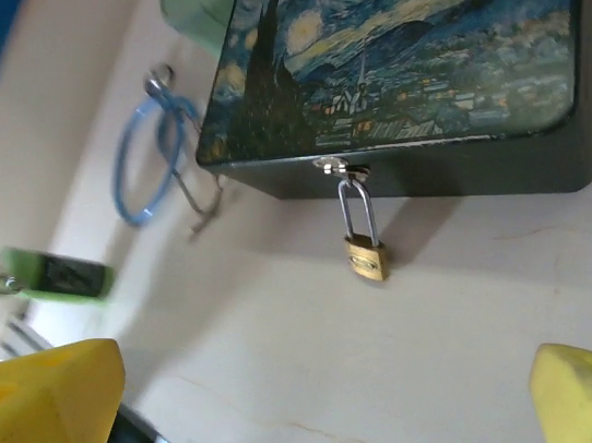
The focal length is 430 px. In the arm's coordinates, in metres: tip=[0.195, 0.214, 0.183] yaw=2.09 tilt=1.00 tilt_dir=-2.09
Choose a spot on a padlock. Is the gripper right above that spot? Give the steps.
Padlock: at (366, 252)
Spot straight below the gripper: (533, 365)
Offset right in the image ≈ -0.084 m
Offset up in the image ≈ 0.068 m
Image right, in the arm's axes = (cos(yaw), sin(yaw)) = (cos(2.09), sin(2.09)) = (-0.496, 0.868)
Image up, in the arm's axes = (-sin(yaw), cos(yaw)) = (-0.868, -0.496)
Move = offset right · image right + offset up · image up = -0.084 · (-0.496, 0.868) + 0.068 · (-0.868, -0.496) = (-0.017, -0.107) m
Target = tip + move = (0.195, 0.214) + (-0.017, -0.107) = (0.178, 0.107) m
Distance to move = √((-0.017)² + (-0.107)²) = 0.108 m
Lined up (within 0.02 m)? 0.108 ≥ 0.02, so no
